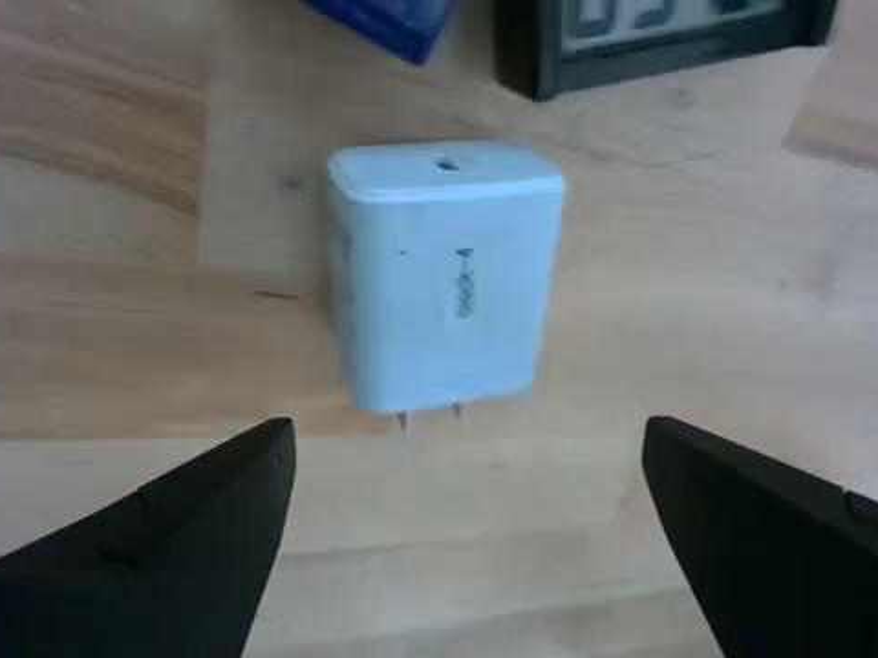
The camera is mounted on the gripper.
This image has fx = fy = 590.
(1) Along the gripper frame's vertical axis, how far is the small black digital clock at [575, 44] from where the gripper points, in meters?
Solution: You'd move 0.067 m up.
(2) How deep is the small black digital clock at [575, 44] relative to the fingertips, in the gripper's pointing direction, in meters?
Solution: The small black digital clock at [575, 44]: 0.010 m.
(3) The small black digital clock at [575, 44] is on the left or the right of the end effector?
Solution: right
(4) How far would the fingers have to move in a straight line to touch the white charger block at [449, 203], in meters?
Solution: 0.044 m from the fingertips.
